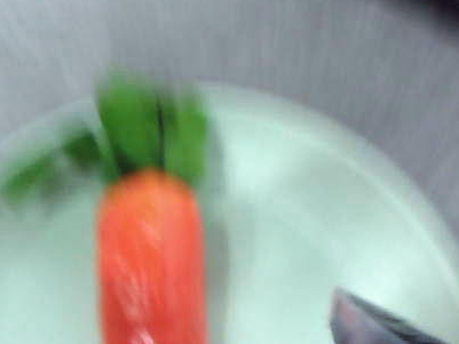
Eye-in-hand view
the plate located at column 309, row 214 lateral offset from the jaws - right: 2.5 inches
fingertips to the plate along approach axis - 3.0 inches
